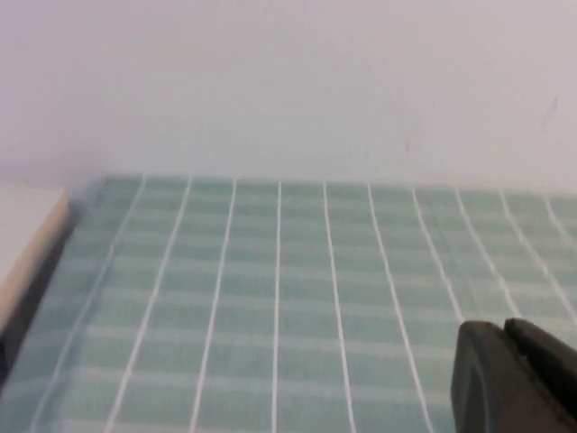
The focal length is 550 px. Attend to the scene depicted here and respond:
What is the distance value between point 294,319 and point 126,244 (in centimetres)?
17.7

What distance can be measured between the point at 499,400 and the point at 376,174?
53.4 centimetres

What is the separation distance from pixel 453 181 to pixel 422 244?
0.13 meters

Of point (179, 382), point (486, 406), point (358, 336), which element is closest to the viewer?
point (486, 406)

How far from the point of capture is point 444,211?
0.58m

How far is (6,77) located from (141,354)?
1.095 feet

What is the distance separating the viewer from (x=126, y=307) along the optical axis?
0.42 m

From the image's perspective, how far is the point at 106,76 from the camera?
21.44 inches

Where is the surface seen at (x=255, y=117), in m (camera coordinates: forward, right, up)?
(0.570, -0.036, 0.108)

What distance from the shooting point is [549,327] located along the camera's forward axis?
429 millimetres

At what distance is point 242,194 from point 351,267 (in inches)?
6.39

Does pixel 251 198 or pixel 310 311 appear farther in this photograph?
pixel 251 198

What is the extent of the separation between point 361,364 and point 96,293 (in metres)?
0.21

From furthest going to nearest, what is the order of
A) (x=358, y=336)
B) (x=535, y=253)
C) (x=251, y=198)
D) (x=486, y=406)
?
1. (x=251, y=198)
2. (x=535, y=253)
3. (x=358, y=336)
4. (x=486, y=406)

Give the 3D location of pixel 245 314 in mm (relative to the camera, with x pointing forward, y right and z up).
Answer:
(422, -34, -71)

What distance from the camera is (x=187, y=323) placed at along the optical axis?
0.41 meters

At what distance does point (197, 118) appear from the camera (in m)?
0.57

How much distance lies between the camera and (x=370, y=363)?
38.6 centimetres

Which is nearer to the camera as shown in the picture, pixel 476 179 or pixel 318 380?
pixel 318 380

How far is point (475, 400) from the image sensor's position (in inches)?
3.96

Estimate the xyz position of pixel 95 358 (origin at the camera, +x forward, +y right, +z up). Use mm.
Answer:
(375, -132, -93)

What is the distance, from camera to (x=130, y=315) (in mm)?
415

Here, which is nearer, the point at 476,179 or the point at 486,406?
the point at 486,406
